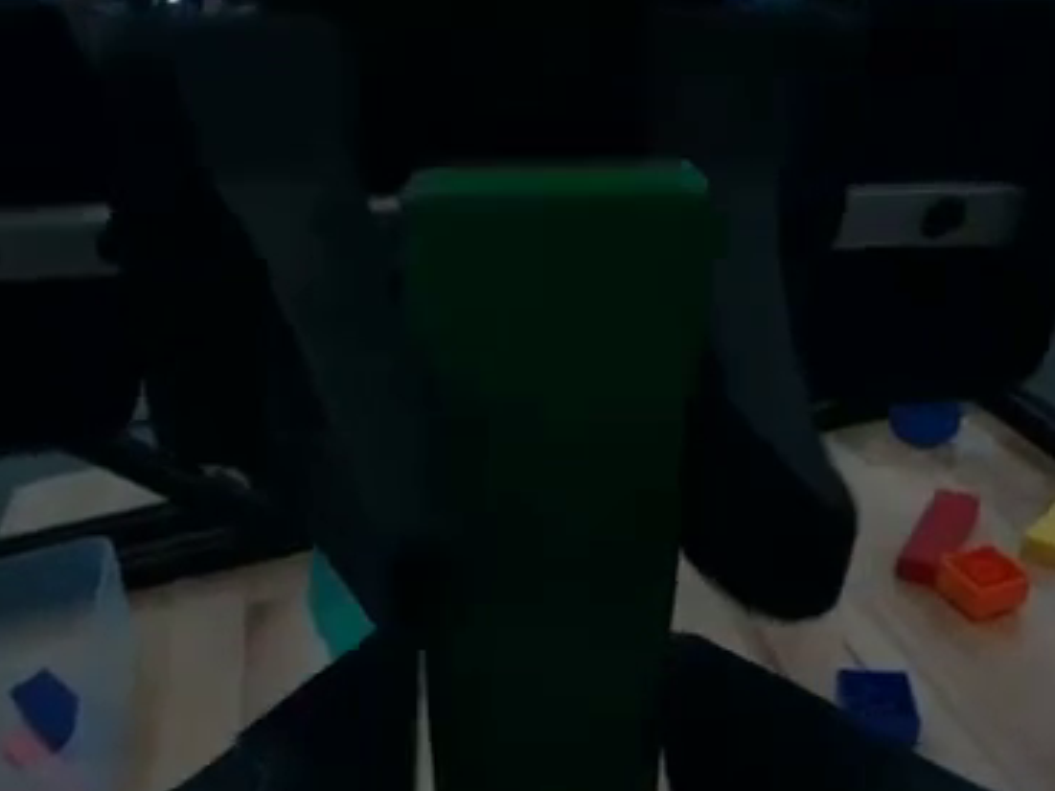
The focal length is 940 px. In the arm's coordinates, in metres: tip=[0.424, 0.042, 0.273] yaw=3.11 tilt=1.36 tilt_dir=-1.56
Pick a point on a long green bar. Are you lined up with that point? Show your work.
Long green bar: pixel (561, 257)
Spot straight below the gripper: (549, 663)
Error right in the image ~ 0.007 m
Error up in the image ~ -0.007 m, after correcting for the viewing angle (in raw pixels, the point is above the landing spot)
Image right, in the arm's axes = (cos(yaw), sin(yaw)) = (cos(3.11), sin(3.11)) = (-1.000, 0.032)
Image up, in the arm's axes = (-sin(yaw), cos(yaw)) = (-0.032, -1.000)
Move = error right * image right + error up * image up = 0.007 * (-1.000, 0.032) + (-0.007) * (-0.032, -1.000) = (-0.007, 0.007) m
Target = tip + move = (0.424, 0.042) + (-0.007, 0.007) = (0.417, 0.049) m
Length of the move = sqrt((-0.007)**2 + 0.007**2) = 0.010 m
Lined up (within 0.02 m)? 0.010 < 0.02, so yes
